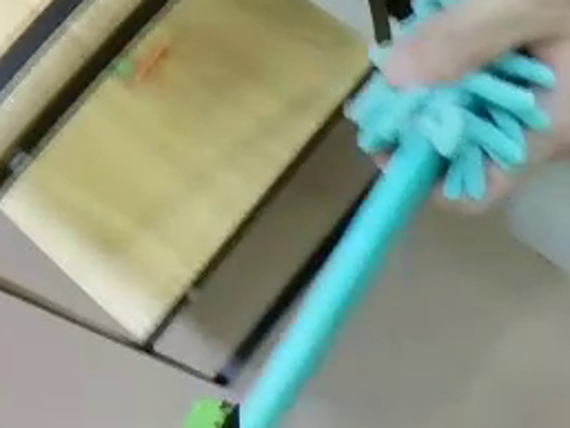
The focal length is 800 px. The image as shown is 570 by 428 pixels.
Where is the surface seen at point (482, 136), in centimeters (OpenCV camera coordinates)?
(6.3, -2.5, 25.1)

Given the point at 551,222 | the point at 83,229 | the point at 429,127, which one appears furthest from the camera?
the point at 551,222

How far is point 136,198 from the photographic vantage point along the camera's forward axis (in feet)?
1.364

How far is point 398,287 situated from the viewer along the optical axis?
540mm

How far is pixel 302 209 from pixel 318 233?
22 millimetres

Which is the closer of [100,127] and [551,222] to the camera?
[100,127]

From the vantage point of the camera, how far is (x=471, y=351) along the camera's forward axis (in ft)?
1.697

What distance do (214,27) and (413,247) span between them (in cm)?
21.0

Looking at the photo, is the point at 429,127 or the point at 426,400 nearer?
the point at 429,127

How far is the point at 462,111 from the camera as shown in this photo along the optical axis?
249 mm

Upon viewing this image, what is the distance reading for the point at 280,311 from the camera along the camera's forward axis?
0.547 m

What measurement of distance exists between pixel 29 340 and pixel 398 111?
416 mm

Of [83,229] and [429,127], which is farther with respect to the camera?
[83,229]

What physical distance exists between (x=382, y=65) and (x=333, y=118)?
0.529ft

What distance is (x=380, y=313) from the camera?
53.7 centimetres

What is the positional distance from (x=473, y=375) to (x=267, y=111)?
0.755 feet

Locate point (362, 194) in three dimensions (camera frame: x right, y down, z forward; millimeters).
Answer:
(54, -14, 558)

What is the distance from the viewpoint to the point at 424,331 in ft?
1.732

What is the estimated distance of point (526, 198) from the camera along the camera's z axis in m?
1.421

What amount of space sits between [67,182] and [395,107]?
0.230 meters

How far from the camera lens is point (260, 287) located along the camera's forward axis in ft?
1.832

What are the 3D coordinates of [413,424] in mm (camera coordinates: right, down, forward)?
(82, 139, 510)

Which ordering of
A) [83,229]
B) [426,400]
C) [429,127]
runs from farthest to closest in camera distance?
[426,400] → [83,229] → [429,127]
